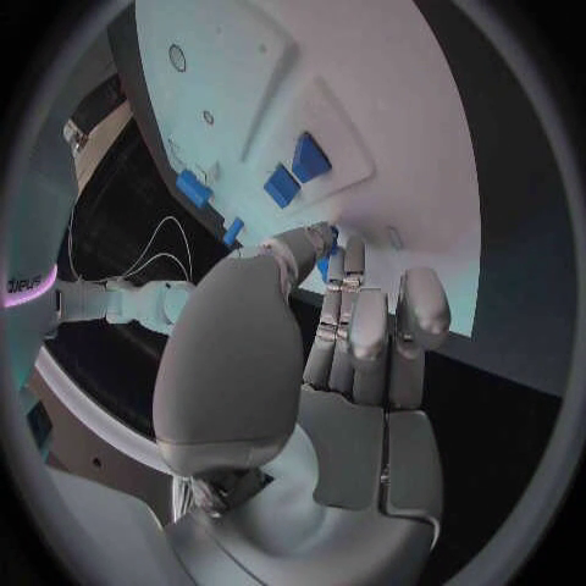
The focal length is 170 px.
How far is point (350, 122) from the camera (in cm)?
6.6
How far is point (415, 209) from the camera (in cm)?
8.2
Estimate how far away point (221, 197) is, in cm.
24.2
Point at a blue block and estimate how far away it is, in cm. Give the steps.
Position in the image: (310, 161)
Endpoints: (296, 145), (318, 176)
Size in the image = sqrt((318 - 296)**2 + (176 - 145)**2) = 38 px
True size ~ 1.9 cm
Depth = focal length * true size / size in the image = 170 * 1.9 / 38 = 8.5 cm
